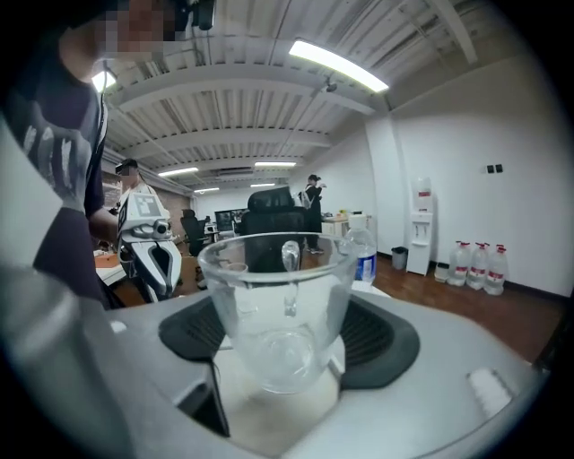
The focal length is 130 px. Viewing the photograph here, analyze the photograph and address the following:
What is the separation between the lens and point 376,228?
2347 mm

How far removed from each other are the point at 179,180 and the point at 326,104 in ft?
17.23

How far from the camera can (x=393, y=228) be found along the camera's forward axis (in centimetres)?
184.7

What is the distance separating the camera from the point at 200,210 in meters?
4.63

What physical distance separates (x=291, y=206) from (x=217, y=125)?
295.3cm

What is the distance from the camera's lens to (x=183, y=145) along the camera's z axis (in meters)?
2.35

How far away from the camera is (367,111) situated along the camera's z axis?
169.6 cm

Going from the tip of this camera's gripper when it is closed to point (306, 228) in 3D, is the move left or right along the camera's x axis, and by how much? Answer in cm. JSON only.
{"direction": "right", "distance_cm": 14.6}

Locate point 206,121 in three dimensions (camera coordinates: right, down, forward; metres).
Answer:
(-1.620, -2.155, 2.166)

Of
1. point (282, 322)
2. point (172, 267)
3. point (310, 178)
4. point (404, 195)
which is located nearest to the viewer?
point (282, 322)

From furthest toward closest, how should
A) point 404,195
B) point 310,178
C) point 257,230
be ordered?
point 310,178, point 404,195, point 257,230

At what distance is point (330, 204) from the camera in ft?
11.87

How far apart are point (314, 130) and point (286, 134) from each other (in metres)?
0.71

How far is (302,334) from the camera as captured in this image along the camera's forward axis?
0.166 feet

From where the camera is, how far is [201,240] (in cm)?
216.3

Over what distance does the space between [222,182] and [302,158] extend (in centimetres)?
306.2

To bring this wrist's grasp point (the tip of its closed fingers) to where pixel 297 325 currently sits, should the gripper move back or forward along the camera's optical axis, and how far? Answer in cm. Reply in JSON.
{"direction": "back", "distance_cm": 5.7}

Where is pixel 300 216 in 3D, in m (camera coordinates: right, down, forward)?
(0.101, -0.055, 0.842)

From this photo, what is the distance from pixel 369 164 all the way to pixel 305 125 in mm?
1669

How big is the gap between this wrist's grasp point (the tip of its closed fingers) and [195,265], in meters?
3.31

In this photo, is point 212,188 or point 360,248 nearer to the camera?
point 360,248

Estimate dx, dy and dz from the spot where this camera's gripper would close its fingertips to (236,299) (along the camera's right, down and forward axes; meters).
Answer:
(-0.013, -0.023, -0.058)

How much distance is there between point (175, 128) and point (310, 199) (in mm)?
3290

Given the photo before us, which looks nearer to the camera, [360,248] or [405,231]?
[360,248]

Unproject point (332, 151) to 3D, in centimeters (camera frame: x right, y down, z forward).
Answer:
(125.9, -194.6, 322.9)

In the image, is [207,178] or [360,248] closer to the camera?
[360,248]

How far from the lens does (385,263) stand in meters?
1.86
